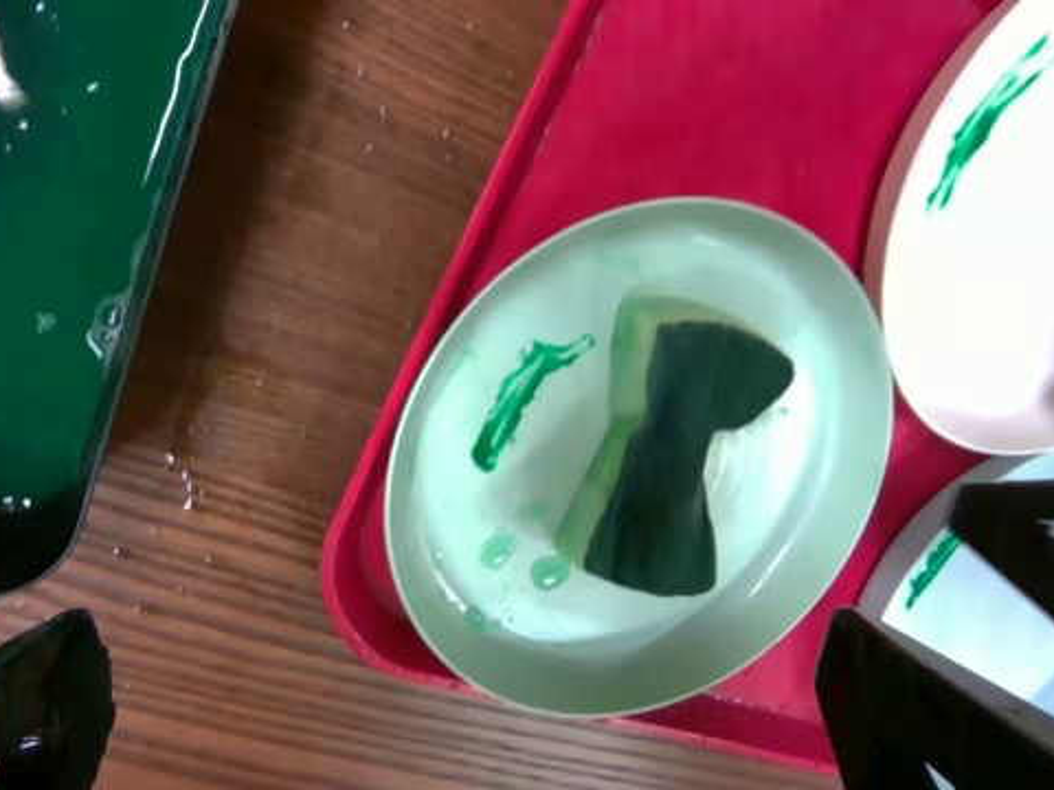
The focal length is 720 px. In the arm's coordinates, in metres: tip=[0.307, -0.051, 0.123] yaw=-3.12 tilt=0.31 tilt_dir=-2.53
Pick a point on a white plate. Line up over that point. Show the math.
White plate: at (1017, 251)
Where the gripper would land: (350, 385)
Offset right in the image ≈ 0.251 m
Offset up in the image ≈ 0.041 m
Image right, in the arm's axes = (cos(yaw), sin(yaw)) = (cos(-3.12), sin(-3.12)) = (-1.000, -0.022)
Image up, in the arm's axes = (-sin(yaw), cos(yaw)) = (0.022, -1.000)
Move = offset right × image right + offset up × image up = 0.251 × (-1.000, -0.022) + 0.041 × (0.022, -1.000) = (-0.250, -0.047) m
New position = tip + move = (0.307, -0.051) + (-0.250, -0.047) = (0.057, -0.098) m
Distance to move = √((-0.250)² + (-0.047)²) = 0.254 m
Lined up before moving (within 0.02 m)? 0.254 ≥ 0.02, so no
